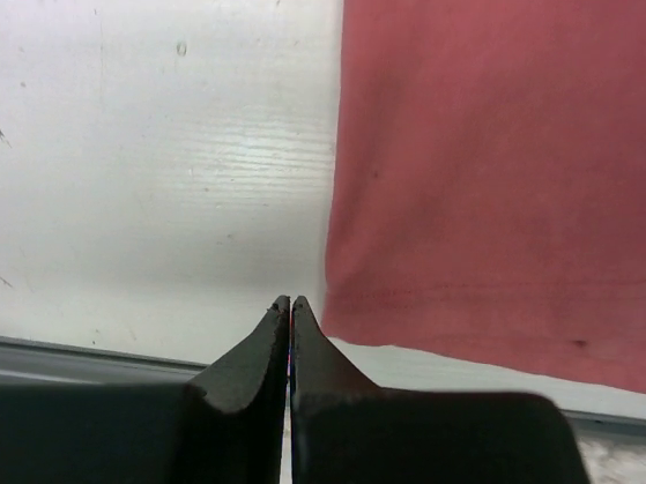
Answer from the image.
**Question:** Which is more close to camera, point (320, 17) or point (203, 335)?
**Answer:** Point (320, 17) is closer.

**Question:** What's the distance from my viewpoint to point (585, 183)? Measure in cm.
**Answer:** About 16.0 cm from the camera.

**Question:** How far apart are point (637, 235) and point (628, 307) in real space, point to point? Measure in cm.
**Answer:** I get 3.1 cm.

**Question:** Where along the depth axis is point (637, 235), counting from the camera? Measure in cm.
**Answer:** It's 16.3 cm away.

**Question:** How far from point (320, 17) is point (485, 38)? Measure in cm.
**Answer:** ~5.6 cm

**Question:** distance from point (585, 183) to point (203, 335)? Measure in cm.
**Answer:** Best guess: 17.6 cm.

**Question:** depth from camera for point (628, 307)
Measure in cm.
**Answer:** Estimated at 17.5 cm.

